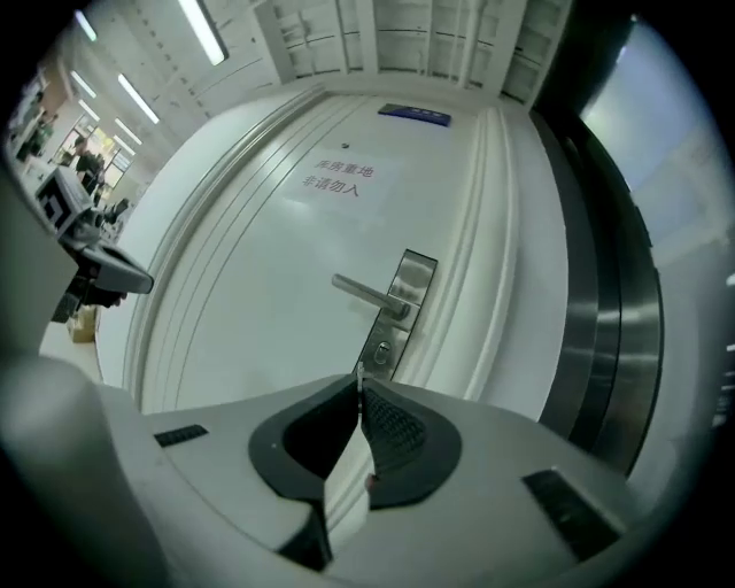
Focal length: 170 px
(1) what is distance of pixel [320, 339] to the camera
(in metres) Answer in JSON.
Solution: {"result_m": 0.32}
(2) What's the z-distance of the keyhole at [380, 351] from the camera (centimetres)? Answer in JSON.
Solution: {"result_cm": 30}
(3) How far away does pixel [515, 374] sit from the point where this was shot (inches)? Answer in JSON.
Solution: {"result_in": 9}
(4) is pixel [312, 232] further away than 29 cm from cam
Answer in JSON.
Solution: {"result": true}
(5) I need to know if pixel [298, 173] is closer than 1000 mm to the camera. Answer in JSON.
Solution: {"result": true}
